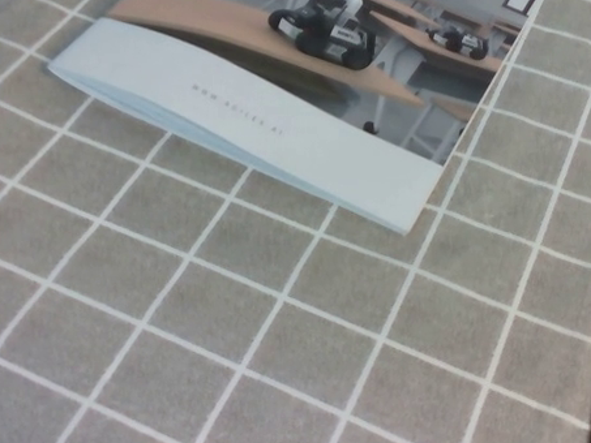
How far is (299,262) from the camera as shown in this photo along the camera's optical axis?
14.59 inches

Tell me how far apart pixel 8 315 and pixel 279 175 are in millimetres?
141

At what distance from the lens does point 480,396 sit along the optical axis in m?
0.333

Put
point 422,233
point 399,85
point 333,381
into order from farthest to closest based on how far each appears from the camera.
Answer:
point 399,85 > point 422,233 > point 333,381

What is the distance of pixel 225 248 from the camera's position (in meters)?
0.374

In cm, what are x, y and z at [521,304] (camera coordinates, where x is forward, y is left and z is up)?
(35.9, -10.3, -3.8)

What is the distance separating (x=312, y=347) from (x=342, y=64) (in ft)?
0.559

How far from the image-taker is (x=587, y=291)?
1.195ft

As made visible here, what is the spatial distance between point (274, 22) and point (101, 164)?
0.129 metres

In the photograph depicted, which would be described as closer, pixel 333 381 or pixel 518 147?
pixel 333 381

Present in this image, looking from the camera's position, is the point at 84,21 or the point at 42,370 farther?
the point at 84,21

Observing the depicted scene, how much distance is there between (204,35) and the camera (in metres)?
0.439

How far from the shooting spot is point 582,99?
43.7 centimetres

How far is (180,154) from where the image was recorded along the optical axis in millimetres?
406

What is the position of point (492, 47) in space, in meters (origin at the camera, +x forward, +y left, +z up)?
(0.458, -0.115, 0.102)

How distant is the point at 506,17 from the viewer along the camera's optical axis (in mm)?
473

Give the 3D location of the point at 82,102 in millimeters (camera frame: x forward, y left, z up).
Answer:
(423, 111, 63)

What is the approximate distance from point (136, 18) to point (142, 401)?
0.729 ft

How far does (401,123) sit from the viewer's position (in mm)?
420

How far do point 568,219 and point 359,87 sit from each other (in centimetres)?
13.0

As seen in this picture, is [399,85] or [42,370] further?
[399,85]

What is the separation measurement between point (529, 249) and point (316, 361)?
0.391 feet

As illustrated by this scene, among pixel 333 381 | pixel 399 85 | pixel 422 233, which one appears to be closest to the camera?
pixel 333 381
